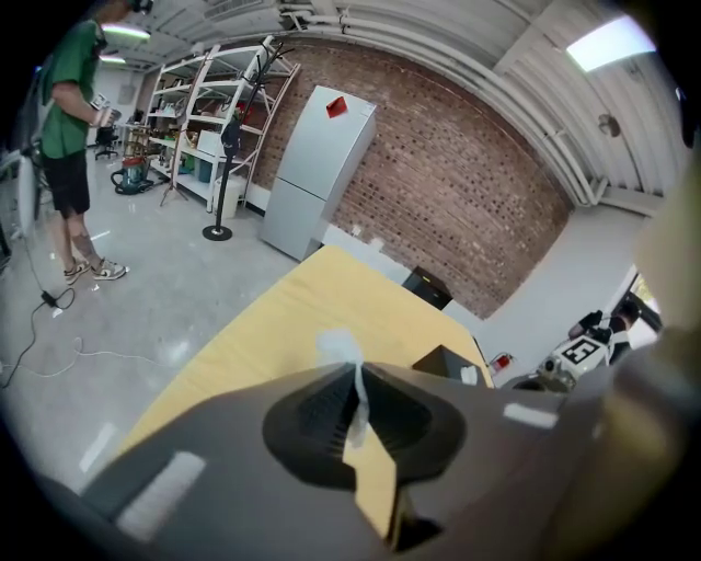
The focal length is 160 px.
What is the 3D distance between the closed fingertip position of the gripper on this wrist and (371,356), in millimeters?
156

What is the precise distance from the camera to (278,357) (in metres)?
0.177

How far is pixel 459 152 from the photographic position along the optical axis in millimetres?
1318

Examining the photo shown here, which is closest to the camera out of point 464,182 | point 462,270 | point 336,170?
point 336,170

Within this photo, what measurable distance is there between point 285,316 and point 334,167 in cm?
130.3

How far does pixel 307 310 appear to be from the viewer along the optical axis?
0.850 feet

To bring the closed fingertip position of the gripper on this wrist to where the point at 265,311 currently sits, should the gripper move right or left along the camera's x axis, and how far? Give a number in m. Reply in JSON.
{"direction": "left", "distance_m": 0.136}

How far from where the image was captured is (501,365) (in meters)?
1.390

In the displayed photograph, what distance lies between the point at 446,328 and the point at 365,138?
5.092 feet

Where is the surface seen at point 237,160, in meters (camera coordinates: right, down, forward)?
(-1.429, -1.463, 1.476)

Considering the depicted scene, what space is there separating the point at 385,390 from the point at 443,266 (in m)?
2.145

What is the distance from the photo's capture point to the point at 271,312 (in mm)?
219

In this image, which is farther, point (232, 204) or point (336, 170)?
point (232, 204)

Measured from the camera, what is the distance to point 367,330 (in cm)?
29.3

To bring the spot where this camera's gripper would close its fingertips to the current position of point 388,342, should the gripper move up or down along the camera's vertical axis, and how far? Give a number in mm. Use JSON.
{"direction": "down", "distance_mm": 61}

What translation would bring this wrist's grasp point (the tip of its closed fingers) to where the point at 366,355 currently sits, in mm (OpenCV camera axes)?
(9, 64, 137)

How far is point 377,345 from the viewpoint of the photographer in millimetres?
275

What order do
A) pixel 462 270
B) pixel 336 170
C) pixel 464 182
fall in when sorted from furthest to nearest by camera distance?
pixel 462 270 → pixel 464 182 → pixel 336 170

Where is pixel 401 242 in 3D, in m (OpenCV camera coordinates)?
(0.545, -0.461, 1.894)

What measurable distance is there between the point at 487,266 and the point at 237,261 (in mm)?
2764

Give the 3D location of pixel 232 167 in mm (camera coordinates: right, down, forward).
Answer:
(-1588, -1483, 1593)

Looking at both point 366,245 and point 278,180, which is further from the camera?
point 366,245

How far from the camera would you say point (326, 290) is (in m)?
0.322

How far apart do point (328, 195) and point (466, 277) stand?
1.902 meters

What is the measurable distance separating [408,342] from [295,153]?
153.6cm

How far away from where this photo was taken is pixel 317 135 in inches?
40.19

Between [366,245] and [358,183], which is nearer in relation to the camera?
[358,183]
